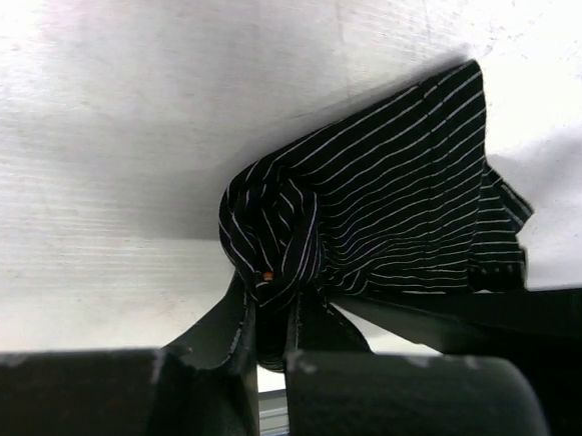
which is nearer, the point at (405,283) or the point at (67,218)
the point at (67,218)
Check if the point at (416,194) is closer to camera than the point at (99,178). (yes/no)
no
